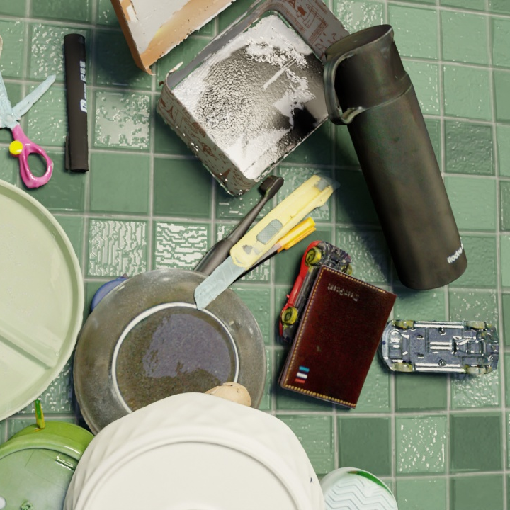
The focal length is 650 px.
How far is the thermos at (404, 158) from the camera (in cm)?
59.4
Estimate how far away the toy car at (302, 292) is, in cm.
63.3
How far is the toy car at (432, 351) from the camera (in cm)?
65.5
